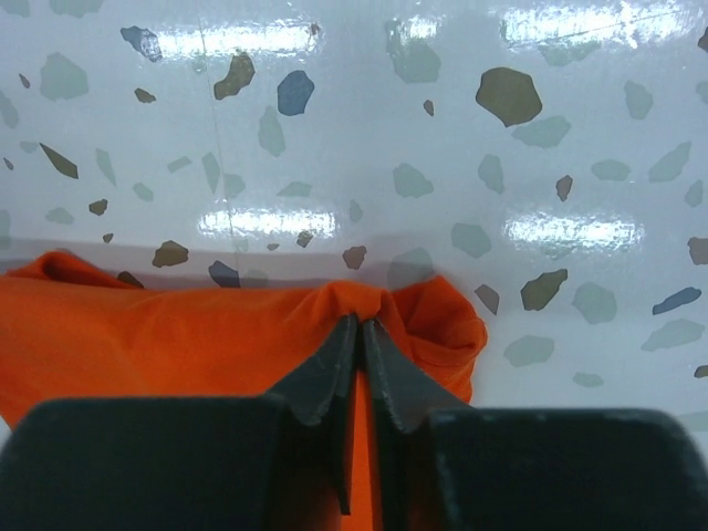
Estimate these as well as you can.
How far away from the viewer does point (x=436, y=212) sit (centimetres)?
roughly 15.7 centimetres

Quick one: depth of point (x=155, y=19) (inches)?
roughly 5.8 inches

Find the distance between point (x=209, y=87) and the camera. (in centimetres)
roughly 15.3 centimetres

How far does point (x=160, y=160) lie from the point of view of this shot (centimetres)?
roughly 16.9 centimetres

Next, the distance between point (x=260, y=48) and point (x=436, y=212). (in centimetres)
roughly 8.2 centimetres

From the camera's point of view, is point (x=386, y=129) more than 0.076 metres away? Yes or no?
yes

